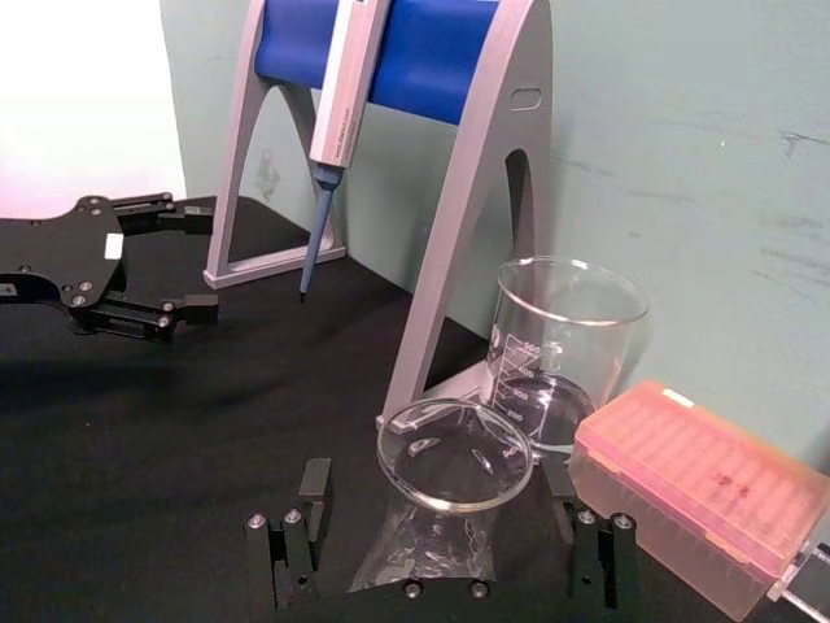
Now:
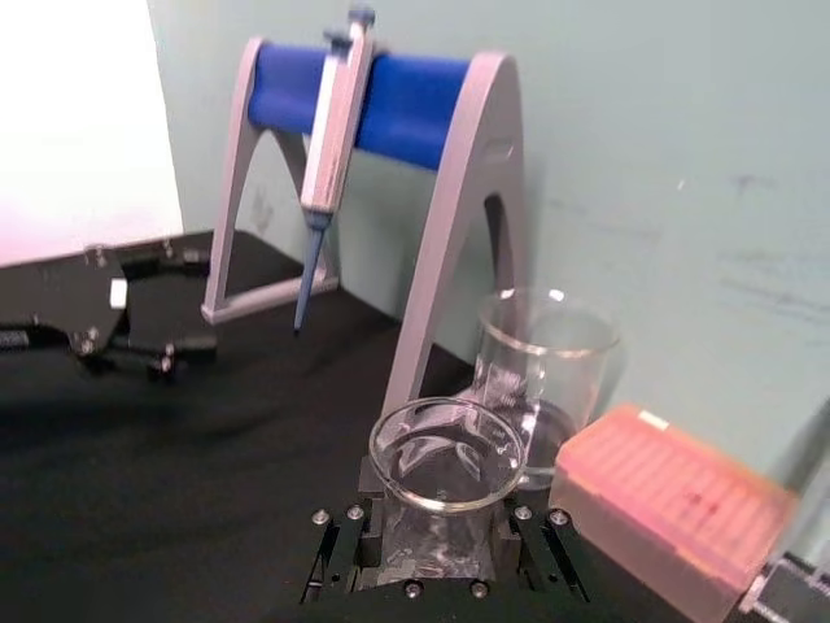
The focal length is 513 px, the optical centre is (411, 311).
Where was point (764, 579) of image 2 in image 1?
[796, 568]
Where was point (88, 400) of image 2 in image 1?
[84, 362]
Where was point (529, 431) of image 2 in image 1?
[545, 406]
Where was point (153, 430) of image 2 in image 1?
[150, 394]
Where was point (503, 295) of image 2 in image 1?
[523, 261]
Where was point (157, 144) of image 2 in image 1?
[161, 107]
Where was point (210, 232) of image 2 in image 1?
[214, 197]
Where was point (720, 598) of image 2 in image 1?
[749, 586]
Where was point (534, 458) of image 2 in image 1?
[550, 435]
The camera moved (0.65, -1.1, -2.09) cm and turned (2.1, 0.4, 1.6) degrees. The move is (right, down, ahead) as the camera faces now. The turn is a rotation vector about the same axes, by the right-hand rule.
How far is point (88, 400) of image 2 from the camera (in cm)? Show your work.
Same point in image 1: (84, 362)
Lens distortion: small
Without the rotation = (84, 362) rotated by (-2.1, -0.4, -1.6) degrees = (79, 391)
Parallax in x = 79 − 88 = -9 px, too small to triangulate
Estimated depth ≈ 41.4 cm
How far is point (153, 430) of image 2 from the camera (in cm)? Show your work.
Same point in image 1: (150, 394)
Lens distortion: small
Without the rotation = (150, 394) rotated by (-2.1, -0.4, -1.6) degrees = (146, 421)
Parallax in y = 421 − 430 = -9 px, too small to triangulate
Estimated depth ≈ 38.8 cm
